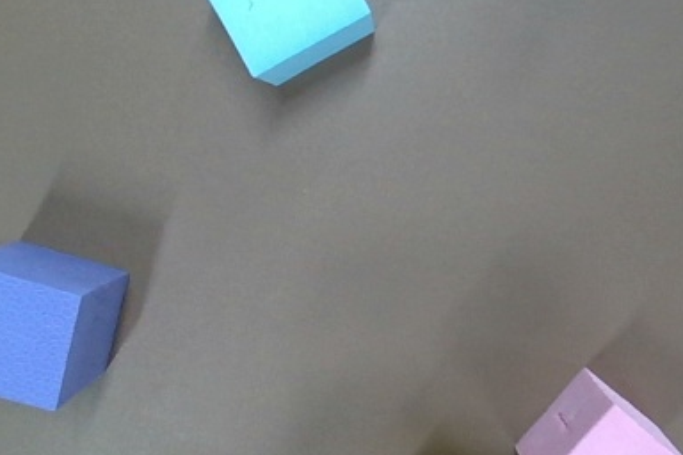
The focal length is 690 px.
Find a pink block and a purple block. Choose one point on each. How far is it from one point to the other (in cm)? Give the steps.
Pink block: pixel (594, 454), depth ≈ 34.8 cm
Purple block: pixel (29, 311), depth ≈ 31.7 cm
Difference across the image ≈ 27.9 cm
Depth difference = 34.8 − 31.7 = 3.1 cm
Straight-line distance = √(difference across the image² + depth difference²) = √(27.9² + 3.1²) = 28.1 cm
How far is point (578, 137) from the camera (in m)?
0.374
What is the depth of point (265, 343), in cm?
38.6
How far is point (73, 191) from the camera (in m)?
0.364
